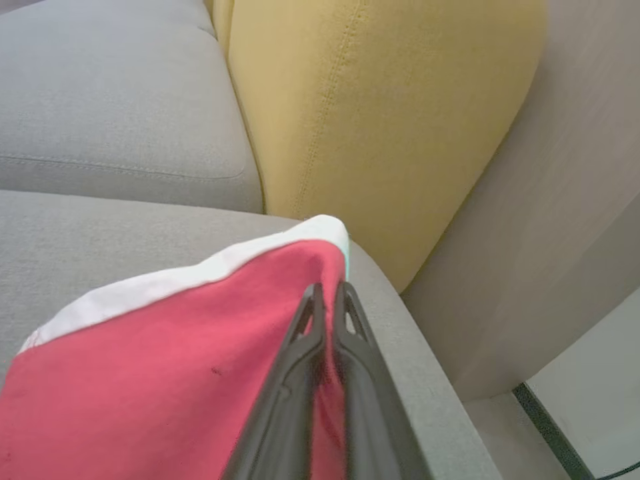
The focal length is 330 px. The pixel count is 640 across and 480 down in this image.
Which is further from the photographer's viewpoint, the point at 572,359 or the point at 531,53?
the point at 572,359

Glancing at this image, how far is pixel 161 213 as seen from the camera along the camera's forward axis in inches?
12.60

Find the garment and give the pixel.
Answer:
(165, 373)

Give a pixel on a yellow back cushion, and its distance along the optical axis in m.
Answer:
(379, 113), 0.409 m

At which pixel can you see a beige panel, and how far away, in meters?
(599,166), 0.399 meters

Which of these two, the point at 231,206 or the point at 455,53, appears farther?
the point at 231,206

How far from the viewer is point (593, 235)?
1.328 ft

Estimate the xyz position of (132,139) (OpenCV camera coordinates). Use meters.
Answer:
(-0.255, -0.137, 0.459)

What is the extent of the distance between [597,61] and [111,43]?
909 millimetres

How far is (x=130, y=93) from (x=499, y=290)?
0.684m

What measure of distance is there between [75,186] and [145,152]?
0.311 ft

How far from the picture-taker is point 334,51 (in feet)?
1.256

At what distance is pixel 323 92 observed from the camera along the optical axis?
1.329 feet

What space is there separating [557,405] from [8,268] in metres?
0.907

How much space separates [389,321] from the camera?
12.14 inches

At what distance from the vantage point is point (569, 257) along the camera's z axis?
0.428 m

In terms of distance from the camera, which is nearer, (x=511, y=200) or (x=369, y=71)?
(x=369, y=71)

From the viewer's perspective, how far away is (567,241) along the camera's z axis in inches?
16.96

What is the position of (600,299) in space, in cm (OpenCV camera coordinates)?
(46.8, 9.7, 52.3)

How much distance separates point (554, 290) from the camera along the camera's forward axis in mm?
454
